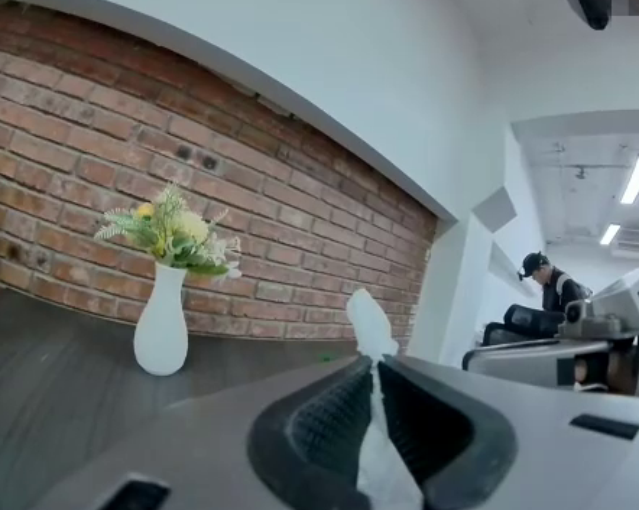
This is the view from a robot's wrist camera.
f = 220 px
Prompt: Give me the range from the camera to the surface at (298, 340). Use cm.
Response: 71.3 centimetres

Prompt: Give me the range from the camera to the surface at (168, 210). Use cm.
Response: 33.0 centimetres

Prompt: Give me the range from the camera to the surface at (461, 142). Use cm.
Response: 90.2 centimetres

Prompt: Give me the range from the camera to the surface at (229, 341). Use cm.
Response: 57.3 centimetres

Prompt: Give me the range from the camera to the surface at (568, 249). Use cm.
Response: 284.5 centimetres

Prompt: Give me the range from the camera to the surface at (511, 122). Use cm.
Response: 83.6 centimetres

